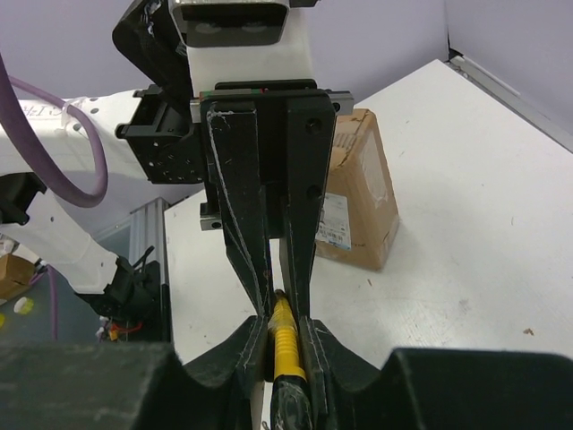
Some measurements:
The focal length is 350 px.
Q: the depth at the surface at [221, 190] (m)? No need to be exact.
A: 0.17
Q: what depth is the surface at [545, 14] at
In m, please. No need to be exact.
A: 0.50
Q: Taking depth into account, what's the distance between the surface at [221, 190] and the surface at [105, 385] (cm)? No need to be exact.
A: 13
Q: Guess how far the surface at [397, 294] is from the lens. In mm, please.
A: 490
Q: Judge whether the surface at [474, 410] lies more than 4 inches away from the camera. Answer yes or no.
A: No
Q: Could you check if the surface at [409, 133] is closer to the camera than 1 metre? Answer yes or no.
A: Yes
